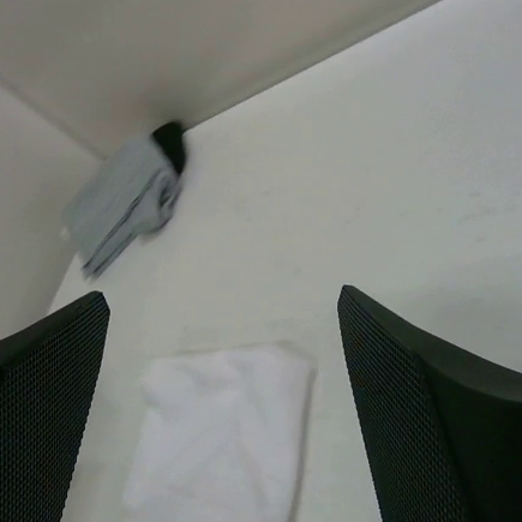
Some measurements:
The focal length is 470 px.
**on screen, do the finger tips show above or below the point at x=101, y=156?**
Below.

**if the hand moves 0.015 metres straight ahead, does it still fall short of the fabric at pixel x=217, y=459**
Yes.

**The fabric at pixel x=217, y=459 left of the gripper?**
Yes.

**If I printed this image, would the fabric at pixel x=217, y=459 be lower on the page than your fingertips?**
Yes.

